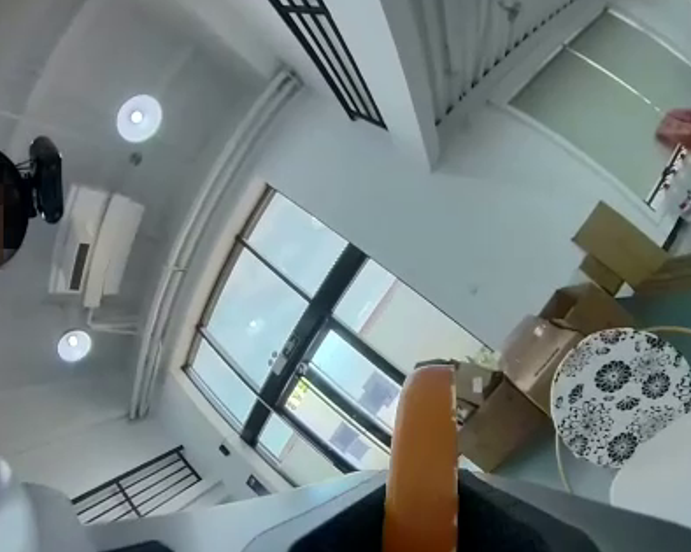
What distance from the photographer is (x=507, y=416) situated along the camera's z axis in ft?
5.288

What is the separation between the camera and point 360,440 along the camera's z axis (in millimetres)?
2995

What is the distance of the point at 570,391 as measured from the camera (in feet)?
1.612

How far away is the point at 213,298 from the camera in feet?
14.061

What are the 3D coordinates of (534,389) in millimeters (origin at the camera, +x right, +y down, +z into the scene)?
(1139, 669, 1240)

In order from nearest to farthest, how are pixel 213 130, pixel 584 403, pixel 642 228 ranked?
pixel 584 403 < pixel 642 228 < pixel 213 130

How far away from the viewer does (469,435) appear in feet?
5.671

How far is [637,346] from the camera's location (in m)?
0.381

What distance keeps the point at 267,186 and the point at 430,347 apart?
3216 mm

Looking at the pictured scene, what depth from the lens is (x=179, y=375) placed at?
4300mm

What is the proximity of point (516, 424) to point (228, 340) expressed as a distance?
405.1 cm

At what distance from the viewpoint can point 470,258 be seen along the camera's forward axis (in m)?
2.503

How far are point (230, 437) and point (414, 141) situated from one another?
458.0cm

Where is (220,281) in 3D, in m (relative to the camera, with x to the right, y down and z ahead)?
(-1.962, 0.028, 4.244)

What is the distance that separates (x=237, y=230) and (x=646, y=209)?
16.896ft

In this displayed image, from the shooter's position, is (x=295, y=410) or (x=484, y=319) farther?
(x=295, y=410)

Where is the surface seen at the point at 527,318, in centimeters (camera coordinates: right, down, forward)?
(152.7, 30.3, 189.0)

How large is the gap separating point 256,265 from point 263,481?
311.4cm

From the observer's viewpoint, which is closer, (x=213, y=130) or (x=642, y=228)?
(x=642, y=228)

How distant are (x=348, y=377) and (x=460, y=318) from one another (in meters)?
1.596

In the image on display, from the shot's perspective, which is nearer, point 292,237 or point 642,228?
point 642,228

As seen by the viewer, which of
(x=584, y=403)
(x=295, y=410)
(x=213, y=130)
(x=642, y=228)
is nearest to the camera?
(x=584, y=403)

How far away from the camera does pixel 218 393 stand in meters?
4.147
